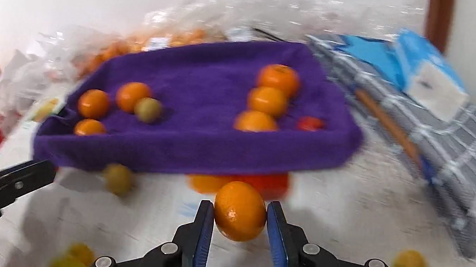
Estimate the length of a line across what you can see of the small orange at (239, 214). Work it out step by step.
Actual size ≈ 3.5 cm
Edge pixels: (238, 180), (241, 242)
Apparent size = √((241 − 238)² + (242 − 180)²) = 62 px
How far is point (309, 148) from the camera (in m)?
0.16
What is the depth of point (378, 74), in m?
0.21
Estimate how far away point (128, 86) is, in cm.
22.7
